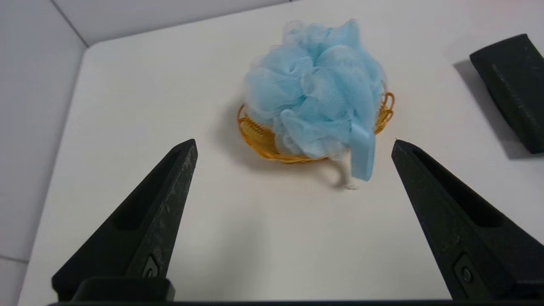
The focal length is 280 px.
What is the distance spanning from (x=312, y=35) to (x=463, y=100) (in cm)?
25.3

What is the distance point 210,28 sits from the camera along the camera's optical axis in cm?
50.9

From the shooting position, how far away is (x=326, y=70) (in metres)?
0.234

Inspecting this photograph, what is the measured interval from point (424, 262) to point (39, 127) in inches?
20.06

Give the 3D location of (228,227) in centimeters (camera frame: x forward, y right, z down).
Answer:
(31.2, -4.9, 8.2)

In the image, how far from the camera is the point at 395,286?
26.4cm

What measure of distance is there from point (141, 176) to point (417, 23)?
496mm

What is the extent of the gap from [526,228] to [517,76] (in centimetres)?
18.1

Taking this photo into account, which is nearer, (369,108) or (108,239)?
(108,239)

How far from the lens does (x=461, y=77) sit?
0.388m

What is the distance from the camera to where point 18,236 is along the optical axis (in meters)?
0.311

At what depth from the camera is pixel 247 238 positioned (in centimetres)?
30.3

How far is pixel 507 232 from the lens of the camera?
0.074m

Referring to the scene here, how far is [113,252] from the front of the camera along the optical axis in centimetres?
6.7

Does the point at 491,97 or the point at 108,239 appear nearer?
the point at 108,239

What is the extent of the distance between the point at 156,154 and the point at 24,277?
0.197 m

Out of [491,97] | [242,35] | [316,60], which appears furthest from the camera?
[242,35]

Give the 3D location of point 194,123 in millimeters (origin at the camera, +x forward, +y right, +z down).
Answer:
(394, -111, -45)

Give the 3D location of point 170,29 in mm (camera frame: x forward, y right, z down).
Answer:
(519, -192, -240)

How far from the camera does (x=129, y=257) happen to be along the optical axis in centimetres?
6.6

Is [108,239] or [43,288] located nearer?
[108,239]

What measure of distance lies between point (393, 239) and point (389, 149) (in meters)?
0.113

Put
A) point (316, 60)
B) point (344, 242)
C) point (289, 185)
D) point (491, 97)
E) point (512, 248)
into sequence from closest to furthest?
1. point (512, 248)
2. point (316, 60)
3. point (344, 242)
4. point (289, 185)
5. point (491, 97)
